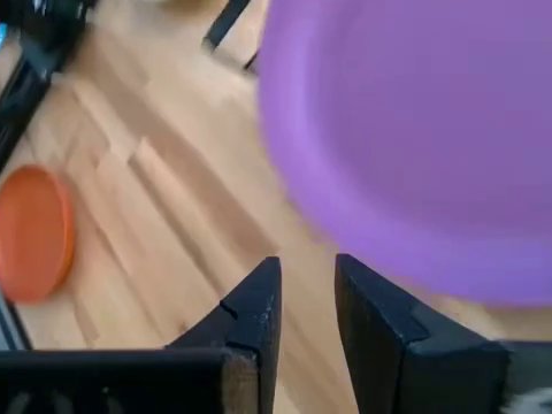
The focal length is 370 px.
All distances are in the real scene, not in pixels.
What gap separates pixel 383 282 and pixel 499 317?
246 millimetres

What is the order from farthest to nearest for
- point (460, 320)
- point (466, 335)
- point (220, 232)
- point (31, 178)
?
point (31, 178)
point (220, 232)
point (460, 320)
point (466, 335)

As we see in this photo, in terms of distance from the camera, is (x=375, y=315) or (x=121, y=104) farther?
(x=121, y=104)

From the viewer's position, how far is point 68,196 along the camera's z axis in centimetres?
50.6

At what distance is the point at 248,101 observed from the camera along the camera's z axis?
39.2cm

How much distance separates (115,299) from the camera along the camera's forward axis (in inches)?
18.43

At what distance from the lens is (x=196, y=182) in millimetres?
419

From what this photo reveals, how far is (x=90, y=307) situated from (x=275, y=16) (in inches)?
17.95

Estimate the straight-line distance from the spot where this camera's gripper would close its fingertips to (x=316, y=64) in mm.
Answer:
118

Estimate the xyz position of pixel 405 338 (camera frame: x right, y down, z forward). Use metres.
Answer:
(0.021, 0.022, 0.061)

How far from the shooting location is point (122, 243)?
18.46 inches

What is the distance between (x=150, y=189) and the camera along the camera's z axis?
0.45 meters

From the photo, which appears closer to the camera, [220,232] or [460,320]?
[460,320]

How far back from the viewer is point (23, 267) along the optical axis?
54.7 cm

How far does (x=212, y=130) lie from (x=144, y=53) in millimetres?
158

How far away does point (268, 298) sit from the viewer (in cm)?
7.6

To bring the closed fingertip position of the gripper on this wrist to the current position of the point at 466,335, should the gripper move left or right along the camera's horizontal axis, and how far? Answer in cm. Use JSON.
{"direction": "right", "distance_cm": 2.3}

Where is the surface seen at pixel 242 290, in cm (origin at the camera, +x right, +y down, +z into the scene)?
(-0.7, 1.8, 8.0)

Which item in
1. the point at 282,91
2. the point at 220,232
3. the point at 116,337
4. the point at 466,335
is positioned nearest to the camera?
the point at 466,335

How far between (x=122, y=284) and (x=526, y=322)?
1.384ft

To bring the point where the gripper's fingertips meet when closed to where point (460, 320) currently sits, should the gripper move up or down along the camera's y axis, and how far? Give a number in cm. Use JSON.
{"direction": "down", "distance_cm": 6.9}

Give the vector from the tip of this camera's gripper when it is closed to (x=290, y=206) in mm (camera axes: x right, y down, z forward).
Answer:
(4, -19, 253)

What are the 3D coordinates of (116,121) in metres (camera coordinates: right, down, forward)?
(-0.210, -0.113, 0.488)

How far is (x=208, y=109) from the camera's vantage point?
0.42 meters

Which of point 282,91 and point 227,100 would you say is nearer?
point 282,91

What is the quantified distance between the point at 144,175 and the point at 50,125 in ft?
0.73

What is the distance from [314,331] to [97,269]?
0.31 m
